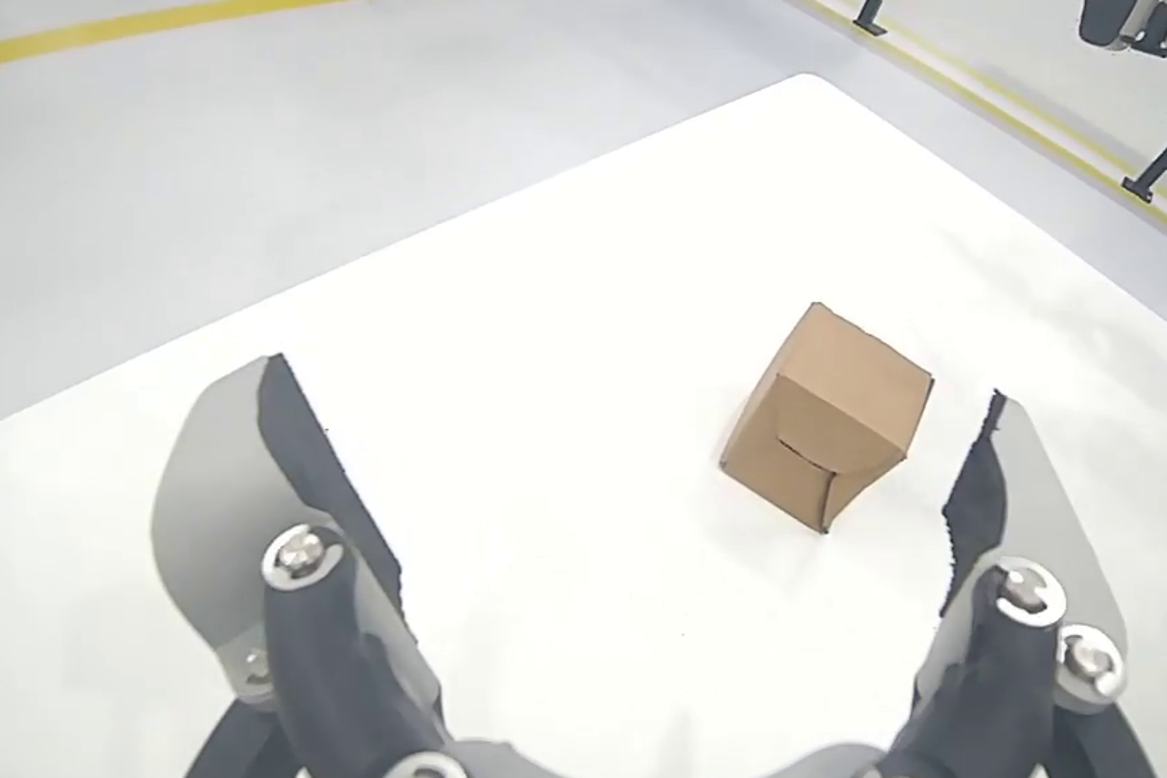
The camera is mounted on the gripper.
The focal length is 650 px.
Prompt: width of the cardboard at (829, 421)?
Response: about 3.2 inches

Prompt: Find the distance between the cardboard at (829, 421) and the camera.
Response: about 13.1 inches

